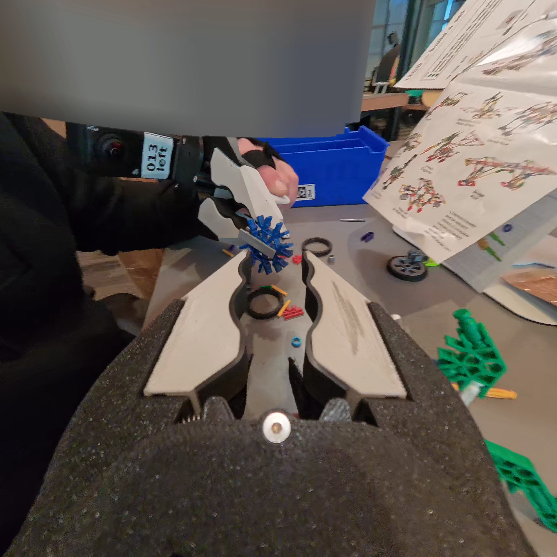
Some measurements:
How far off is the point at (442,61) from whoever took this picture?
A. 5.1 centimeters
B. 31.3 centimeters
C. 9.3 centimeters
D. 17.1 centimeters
B
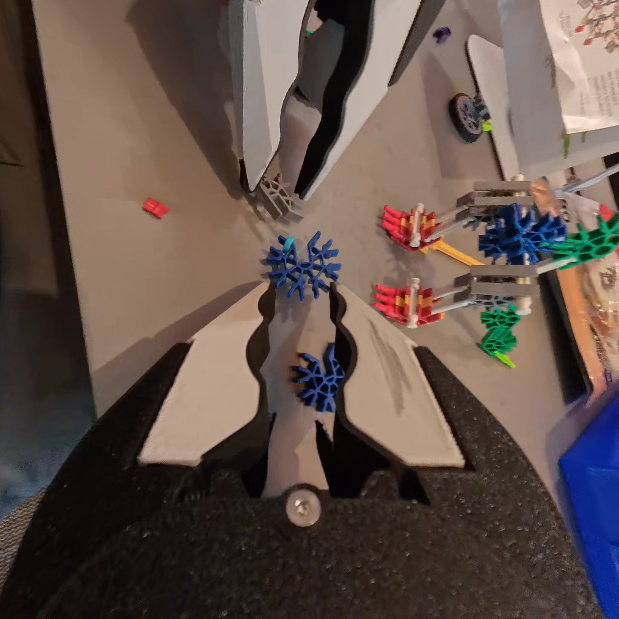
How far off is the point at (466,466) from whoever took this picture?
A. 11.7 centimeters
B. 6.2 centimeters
B
